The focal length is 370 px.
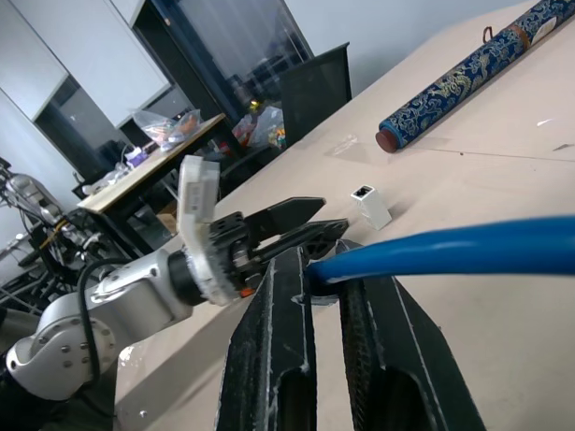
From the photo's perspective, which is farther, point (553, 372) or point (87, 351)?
point (87, 351)

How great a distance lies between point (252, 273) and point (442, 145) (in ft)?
0.760

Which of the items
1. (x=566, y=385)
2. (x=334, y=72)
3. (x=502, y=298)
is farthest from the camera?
(x=334, y=72)

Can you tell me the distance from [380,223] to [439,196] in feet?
0.171

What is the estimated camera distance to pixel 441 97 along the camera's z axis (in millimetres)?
405

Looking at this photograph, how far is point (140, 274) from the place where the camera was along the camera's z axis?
27.9cm

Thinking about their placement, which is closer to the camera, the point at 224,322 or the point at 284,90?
the point at 224,322

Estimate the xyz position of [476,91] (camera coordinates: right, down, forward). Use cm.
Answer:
(21.3, -14.0, 41.5)

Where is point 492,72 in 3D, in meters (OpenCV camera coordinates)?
(0.229, -0.160, 0.410)

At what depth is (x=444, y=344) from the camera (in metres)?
0.063

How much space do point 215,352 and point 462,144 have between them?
0.947ft

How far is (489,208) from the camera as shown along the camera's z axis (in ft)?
0.834

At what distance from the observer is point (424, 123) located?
406 mm

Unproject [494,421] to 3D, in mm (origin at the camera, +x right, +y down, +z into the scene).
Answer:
(85, 85, 151)

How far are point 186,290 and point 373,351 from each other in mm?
243

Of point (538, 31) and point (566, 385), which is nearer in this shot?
point (566, 385)

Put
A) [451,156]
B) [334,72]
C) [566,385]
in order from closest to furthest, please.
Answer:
[566,385] < [451,156] < [334,72]

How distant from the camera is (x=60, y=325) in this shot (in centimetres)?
25.3

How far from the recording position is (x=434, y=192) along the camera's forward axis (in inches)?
12.11

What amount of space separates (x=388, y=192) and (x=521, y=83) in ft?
0.599

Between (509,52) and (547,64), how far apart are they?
4.9 cm

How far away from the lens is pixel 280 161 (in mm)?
640

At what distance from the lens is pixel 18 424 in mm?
257
